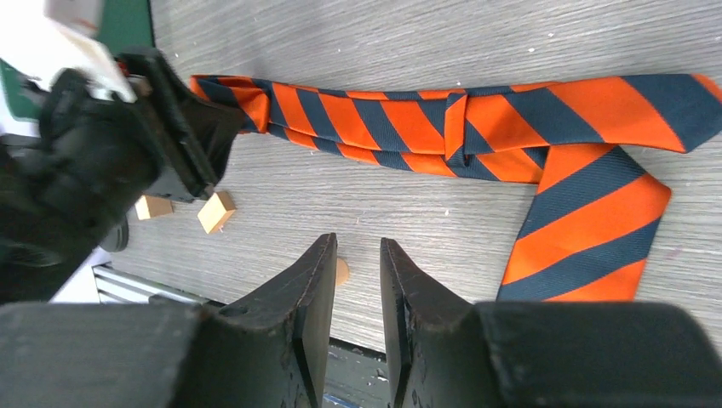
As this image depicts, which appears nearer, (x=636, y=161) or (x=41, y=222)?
(x=41, y=222)

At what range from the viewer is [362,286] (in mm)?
316

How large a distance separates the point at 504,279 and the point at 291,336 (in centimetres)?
19.2

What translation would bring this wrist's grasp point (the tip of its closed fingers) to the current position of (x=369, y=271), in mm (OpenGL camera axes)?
(8, -39, -159)

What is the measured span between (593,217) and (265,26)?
289 mm

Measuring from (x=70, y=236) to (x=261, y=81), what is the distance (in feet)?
0.638

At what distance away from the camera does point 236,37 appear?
337mm

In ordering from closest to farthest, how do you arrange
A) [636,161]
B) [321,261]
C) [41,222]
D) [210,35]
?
[321,261]
[41,222]
[636,161]
[210,35]

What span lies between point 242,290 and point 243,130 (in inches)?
7.46

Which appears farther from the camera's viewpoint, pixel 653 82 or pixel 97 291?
pixel 97 291

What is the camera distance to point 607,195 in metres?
0.189

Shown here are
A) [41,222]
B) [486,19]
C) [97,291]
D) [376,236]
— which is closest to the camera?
[41,222]

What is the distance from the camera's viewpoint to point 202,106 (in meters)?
0.250

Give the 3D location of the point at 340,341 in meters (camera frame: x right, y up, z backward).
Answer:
(-0.021, -0.129, -0.347)

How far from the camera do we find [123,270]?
58.8 centimetres

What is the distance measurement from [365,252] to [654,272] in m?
0.190

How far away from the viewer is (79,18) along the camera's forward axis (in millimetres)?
156

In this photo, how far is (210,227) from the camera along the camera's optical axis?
1.316 feet

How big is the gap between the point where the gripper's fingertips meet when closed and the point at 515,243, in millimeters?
119

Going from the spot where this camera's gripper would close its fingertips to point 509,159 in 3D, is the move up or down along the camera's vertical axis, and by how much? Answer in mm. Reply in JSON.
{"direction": "up", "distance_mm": 44}

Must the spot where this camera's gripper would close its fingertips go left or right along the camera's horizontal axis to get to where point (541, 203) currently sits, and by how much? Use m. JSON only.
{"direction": "right", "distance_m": 0.104}

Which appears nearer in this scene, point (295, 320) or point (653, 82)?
point (295, 320)

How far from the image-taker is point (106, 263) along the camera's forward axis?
65.7 cm

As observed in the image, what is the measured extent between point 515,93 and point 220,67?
0.279 metres

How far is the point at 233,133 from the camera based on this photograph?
296 millimetres

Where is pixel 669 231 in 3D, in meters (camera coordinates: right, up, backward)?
(0.160, -0.014, -0.191)

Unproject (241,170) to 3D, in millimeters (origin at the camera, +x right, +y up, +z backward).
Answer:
(-124, 35, -373)
